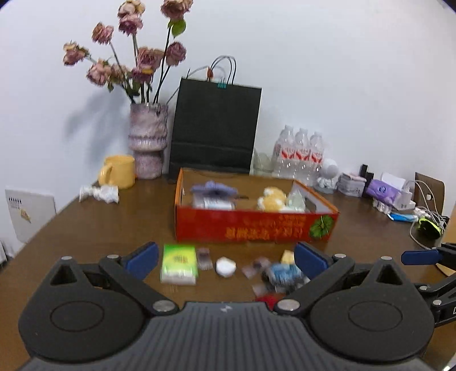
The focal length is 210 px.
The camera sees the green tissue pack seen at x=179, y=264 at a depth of 27.7 cm.
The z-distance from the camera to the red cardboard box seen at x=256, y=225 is 37.1 cm.
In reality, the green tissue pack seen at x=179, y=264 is 4.9 cm wide.
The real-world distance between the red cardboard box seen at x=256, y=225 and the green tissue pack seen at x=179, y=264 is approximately 15.7 cm.
